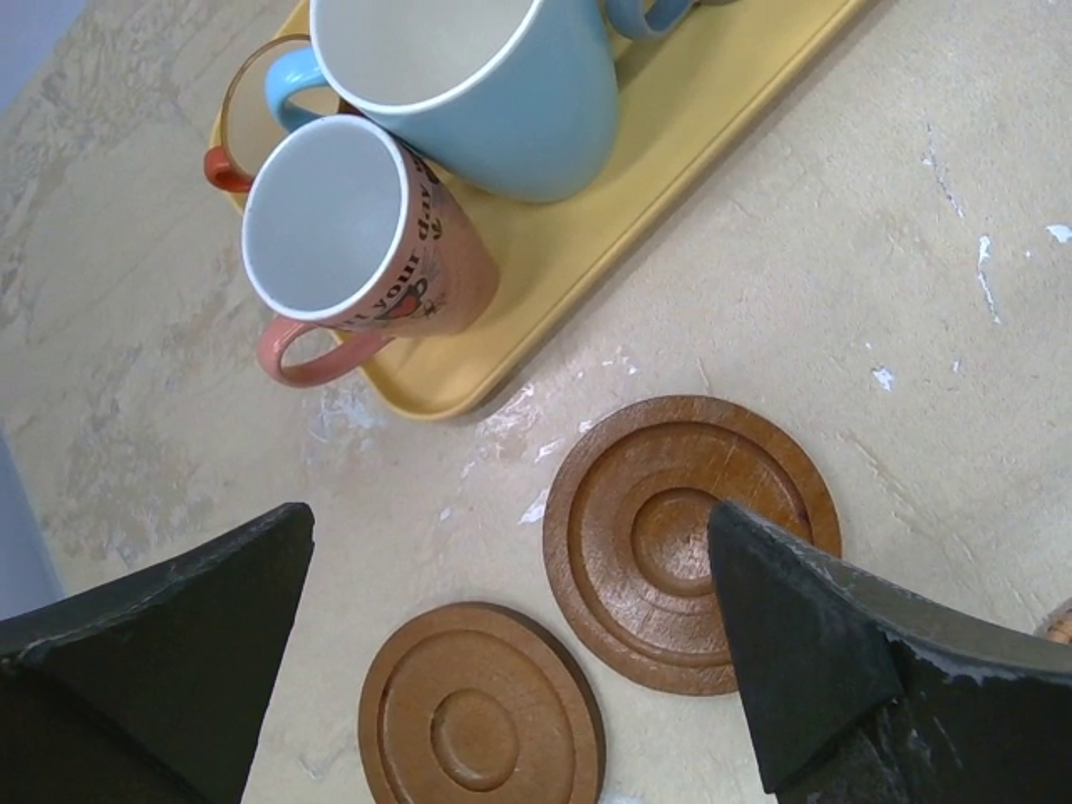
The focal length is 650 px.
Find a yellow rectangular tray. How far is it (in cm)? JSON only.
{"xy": [694, 87], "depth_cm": 26.0}
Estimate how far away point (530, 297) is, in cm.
28.0
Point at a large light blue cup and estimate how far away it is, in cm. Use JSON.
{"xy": [496, 87], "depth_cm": 18.3}
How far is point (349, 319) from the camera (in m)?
0.212
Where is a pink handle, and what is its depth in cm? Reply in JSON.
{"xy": [347, 355], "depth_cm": 26.8}
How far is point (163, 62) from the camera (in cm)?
38.3
